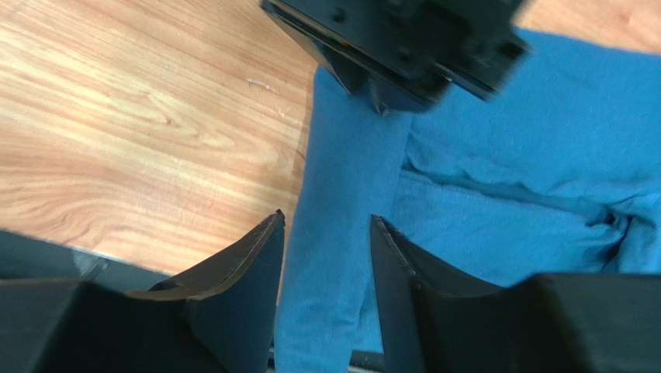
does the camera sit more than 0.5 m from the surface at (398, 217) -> No.
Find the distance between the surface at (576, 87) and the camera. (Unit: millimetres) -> Roughly 217 mm.
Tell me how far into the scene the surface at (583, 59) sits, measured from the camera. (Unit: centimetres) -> Roughly 21.6 cm.
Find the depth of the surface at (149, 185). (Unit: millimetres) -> Roughly 179 mm.
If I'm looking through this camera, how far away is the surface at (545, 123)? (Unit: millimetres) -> Roughly 218 mm.
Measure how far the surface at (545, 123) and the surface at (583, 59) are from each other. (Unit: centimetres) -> Roughly 4.8 cm.
